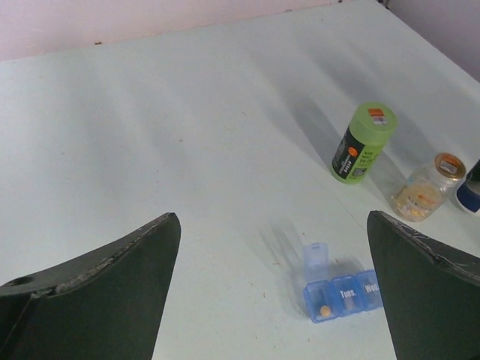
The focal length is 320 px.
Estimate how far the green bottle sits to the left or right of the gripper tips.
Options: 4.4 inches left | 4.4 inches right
4.4 inches right
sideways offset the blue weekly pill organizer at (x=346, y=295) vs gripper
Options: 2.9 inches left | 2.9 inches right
2.9 inches right
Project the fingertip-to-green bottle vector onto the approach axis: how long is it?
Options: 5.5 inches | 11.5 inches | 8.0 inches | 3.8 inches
8.0 inches
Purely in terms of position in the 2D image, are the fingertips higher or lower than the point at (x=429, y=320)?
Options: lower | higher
higher
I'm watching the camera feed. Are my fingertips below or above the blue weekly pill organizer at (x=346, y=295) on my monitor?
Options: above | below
above
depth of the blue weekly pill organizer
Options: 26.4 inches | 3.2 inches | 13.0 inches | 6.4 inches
13.0 inches
